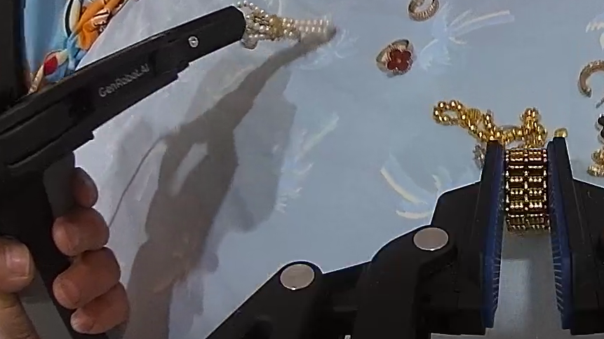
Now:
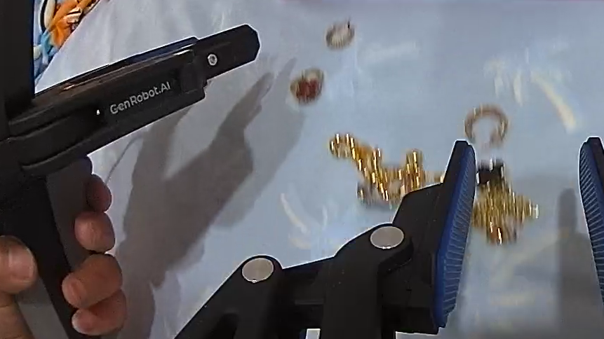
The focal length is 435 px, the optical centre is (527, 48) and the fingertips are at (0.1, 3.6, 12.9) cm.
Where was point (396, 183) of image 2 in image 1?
[516, 142]
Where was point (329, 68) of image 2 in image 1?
[417, 38]
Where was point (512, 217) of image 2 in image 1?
out of view
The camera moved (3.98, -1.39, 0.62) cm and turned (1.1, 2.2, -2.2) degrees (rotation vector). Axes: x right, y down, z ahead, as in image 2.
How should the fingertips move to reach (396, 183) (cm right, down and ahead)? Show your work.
Same point in image 1: (516, 142)
Lens distortion: too large to triangulate
Estimated depth: about 16.3 cm
Right of the camera: about -5.2 cm
Down from the camera: about 5.5 cm
Offset = (right, down, depth) - fingertips = (-5.2, 5.5, 16.3) - (0.1, 3.6, 12.9) = (-5.3, 1.9, 3.4) cm
Would closing now pinch that exact spot? no
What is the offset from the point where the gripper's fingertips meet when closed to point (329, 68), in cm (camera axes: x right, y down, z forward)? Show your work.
Same point in image 1: (417, 38)
Lens distortion: too large to triangulate
Estimated depth: about 21.7 cm
Right of the camera: about -10.7 cm
Down from the camera: about 1.1 cm
Offset = (right, down, depth) - fingertips = (-10.7, 1.1, 21.7) - (0.1, 3.6, 12.9) = (-10.8, -2.5, 8.8) cm
Would closing now pinch that exact spot? no
